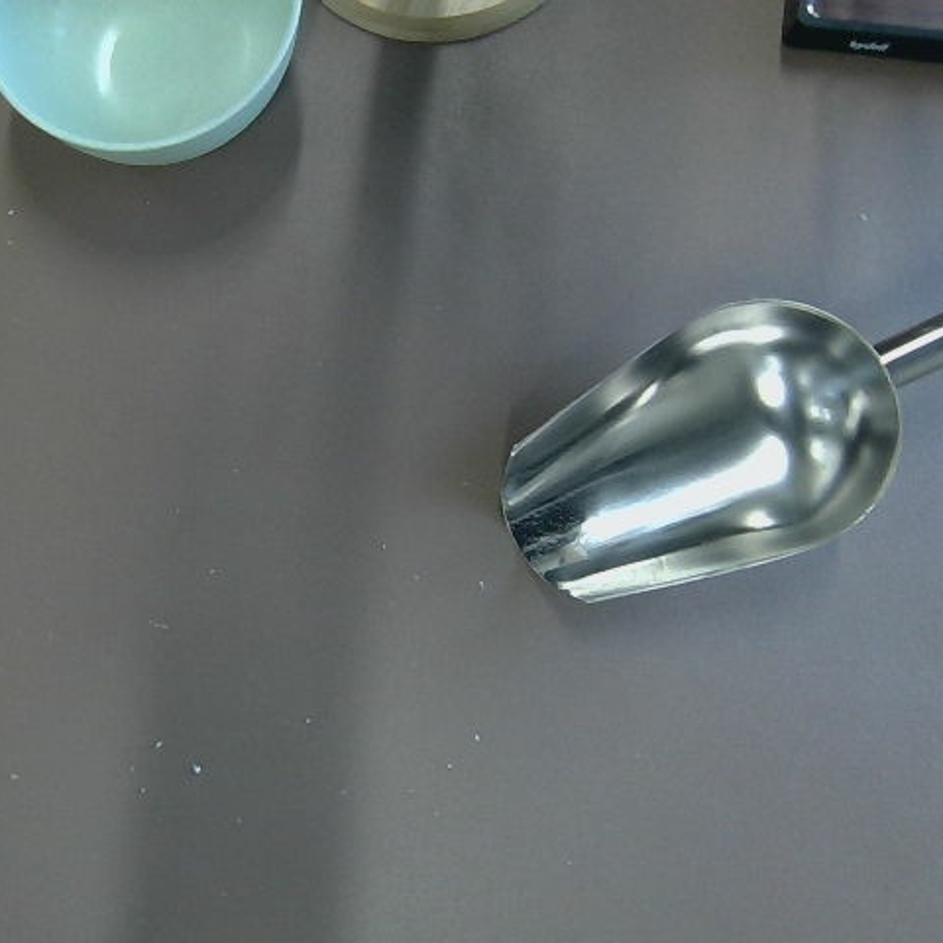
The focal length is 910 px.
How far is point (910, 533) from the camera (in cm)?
37.2
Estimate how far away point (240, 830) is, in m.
0.382
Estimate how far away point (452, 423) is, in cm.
39.2
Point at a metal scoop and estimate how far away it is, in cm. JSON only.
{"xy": [741, 443], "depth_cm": 35.8}
